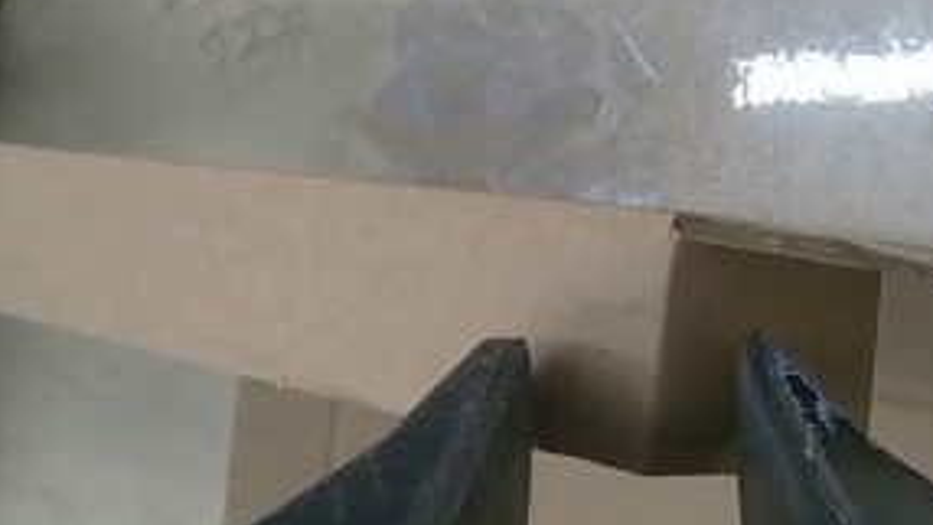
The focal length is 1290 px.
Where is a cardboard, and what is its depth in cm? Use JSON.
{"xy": [295, 282], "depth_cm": 17.8}
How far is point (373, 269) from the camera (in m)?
0.170
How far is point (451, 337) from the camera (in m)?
0.160
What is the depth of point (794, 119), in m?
0.280
